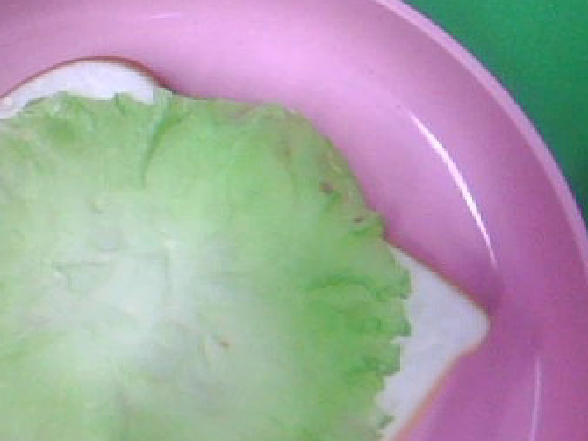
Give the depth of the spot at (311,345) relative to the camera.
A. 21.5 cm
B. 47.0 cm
A
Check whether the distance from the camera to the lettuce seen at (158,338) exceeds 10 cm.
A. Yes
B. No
A
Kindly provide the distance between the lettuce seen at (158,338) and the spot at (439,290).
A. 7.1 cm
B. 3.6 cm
A
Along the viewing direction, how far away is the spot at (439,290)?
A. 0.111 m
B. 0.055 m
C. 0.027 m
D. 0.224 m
D
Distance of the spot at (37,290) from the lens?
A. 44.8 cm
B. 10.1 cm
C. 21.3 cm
C
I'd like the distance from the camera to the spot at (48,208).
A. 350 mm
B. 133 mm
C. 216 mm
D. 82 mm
C
